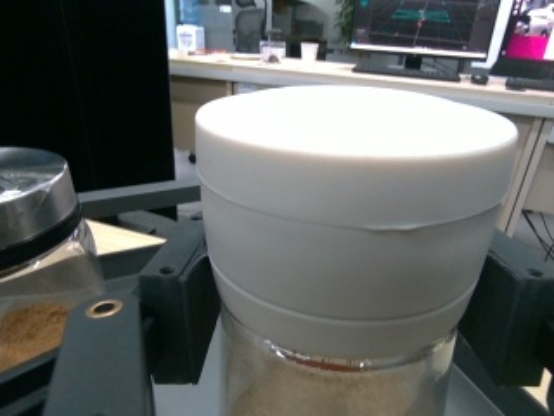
In this picture, how far from the camera is the spot at pixel (x=37, y=68), in centimeters? A rough figure will do.
126 centimetres
In this picture, how far from the camera is the spot at pixel (x=407, y=71), in centimeters? A rough figure will do.
172 centimetres
In this picture, how far from the camera is the spot at pixel (x=411, y=42), in centimeters? A rough figure will do.
178 centimetres
In this picture, how far from the camera is the spot at pixel (x=128, y=312), in centimeters? A rough figure will do.
7 centimetres
In this picture, how far from the camera is the spot at pixel (x=456, y=252), in centimeters? A rough figure will do.
6 centimetres
In this picture, how far from the camera is the spot at pixel (x=418, y=271), in centimeters? A rough figure will do.
6 centimetres
Camera-to-spot at pixel (x=165, y=333) range, in centimeters? A rough figure will do.
8 centimetres
Please compute the straight-line distance between the spot at pixel (x=165, y=333) and the spot at pixel (x=456, y=252). I need it in centimeters. A rough figure will do.
6 centimetres
